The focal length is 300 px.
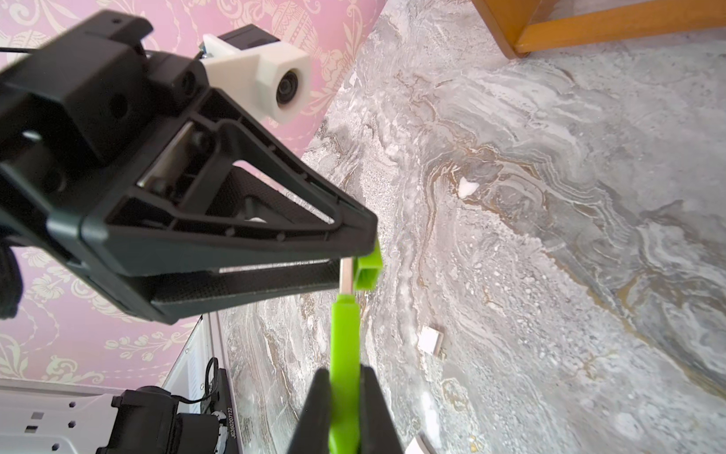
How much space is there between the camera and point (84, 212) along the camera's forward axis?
7.1cm

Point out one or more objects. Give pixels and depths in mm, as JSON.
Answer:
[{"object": "green cover", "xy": [368, 270], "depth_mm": 110}, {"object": "green usb drive", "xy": [345, 369], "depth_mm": 86}]

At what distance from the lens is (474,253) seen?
254 mm

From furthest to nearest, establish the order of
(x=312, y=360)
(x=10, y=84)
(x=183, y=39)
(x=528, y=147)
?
(x=183, y=39)
(x=312, y=360)
(x=528, y=147)
(x=10, y=84)

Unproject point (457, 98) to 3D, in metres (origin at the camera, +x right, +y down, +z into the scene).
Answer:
(0.102, -0.131, 0.331)

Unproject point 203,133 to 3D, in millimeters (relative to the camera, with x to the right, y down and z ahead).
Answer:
(-55, -30, 97)

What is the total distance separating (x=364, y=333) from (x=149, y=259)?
0.823 feet

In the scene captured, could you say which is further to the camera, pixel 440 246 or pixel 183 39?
pixel 183 39

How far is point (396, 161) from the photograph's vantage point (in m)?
0.37

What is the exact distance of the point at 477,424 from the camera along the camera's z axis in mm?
210

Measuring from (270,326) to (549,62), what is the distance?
43.7 cm

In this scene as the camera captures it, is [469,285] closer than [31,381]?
Yes

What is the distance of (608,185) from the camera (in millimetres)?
206

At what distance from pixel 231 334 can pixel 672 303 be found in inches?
21.47

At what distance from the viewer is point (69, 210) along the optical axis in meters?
0.07

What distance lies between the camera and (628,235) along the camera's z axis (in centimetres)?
19.0

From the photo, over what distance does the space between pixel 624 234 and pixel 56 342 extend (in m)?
0.84

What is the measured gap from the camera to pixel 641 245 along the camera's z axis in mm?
185
